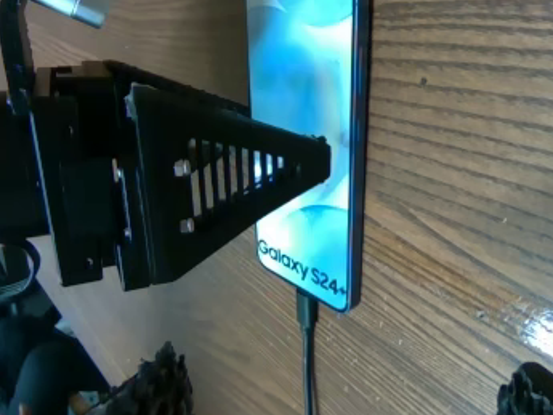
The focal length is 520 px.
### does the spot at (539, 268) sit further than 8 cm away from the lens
yep

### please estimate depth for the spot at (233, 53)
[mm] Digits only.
292

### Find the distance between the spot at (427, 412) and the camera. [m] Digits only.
0.236

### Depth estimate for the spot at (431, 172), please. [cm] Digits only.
20.0

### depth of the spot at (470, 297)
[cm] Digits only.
19.9

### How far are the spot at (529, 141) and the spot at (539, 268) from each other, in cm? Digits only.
4.5

